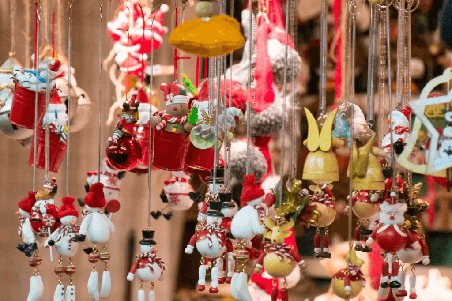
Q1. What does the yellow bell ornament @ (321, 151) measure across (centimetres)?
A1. 2.4 cm, roughly.

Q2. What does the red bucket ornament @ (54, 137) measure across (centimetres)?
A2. 2.4 cm, roughly.

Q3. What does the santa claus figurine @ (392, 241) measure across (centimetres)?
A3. 3.6 cm, roughly.

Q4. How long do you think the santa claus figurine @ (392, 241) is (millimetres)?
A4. Best guess, 73 mm.

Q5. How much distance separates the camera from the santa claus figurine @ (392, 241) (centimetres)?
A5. The camera is 75.9 cm from the santa claus figurine @ (392, 241).

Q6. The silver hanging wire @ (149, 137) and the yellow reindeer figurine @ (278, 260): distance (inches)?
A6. Around 6.2 in.

